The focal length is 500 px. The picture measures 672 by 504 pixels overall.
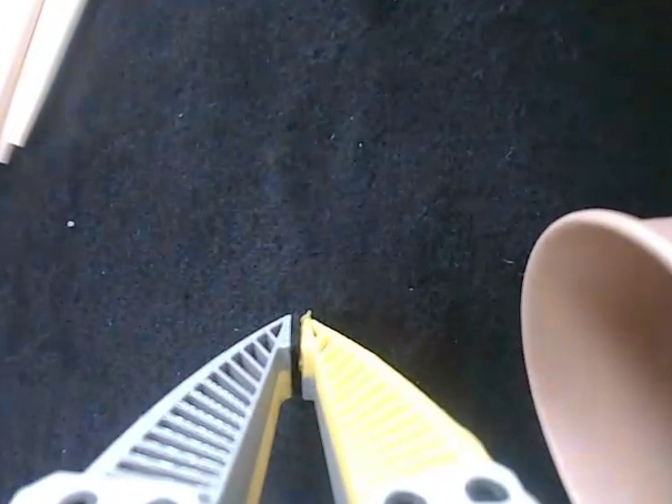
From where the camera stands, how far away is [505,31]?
140 millimetres

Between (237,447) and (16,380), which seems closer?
(237,447)

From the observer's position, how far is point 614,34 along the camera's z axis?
0.137m

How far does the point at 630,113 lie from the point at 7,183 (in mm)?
180

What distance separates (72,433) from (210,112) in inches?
4.02

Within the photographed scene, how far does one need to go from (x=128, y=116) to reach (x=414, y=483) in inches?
5.10

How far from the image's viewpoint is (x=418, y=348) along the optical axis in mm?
136

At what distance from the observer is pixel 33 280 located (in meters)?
0.150

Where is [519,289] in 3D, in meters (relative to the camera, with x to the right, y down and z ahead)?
(0.048, 0.010, 0.135)

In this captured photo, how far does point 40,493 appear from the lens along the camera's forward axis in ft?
0.239

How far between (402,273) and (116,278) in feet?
0.274

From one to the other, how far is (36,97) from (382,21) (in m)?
0.107

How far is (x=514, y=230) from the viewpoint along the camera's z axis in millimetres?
136

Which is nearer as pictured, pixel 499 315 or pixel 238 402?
pixel 238 402

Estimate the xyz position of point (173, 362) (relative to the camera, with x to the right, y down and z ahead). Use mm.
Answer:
(-46, 32, 144)

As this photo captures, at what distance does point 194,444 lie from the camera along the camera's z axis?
88mm

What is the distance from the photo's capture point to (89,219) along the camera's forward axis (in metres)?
0.150

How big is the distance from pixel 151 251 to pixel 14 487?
0.081m

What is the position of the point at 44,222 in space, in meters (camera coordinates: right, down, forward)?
(-0.088, -0.009, 0.151)

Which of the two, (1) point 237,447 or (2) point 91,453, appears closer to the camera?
(1) point 237,447

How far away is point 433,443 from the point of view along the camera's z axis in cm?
8.6
